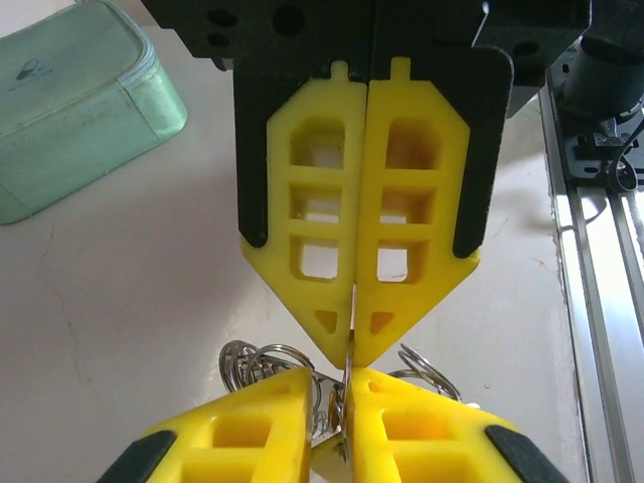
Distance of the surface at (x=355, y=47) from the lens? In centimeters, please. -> Depth: 7.2 centimeters.
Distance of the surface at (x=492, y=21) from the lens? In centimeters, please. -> That's 8.7 centimeters.
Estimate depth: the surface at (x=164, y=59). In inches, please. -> Roughly 22.8 inches.
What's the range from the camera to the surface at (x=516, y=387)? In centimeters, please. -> About 25.3 centimeters from the camera.
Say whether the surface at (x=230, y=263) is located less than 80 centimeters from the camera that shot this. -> yes
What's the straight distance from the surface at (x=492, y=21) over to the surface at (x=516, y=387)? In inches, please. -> Straight line: 9.3 inches.
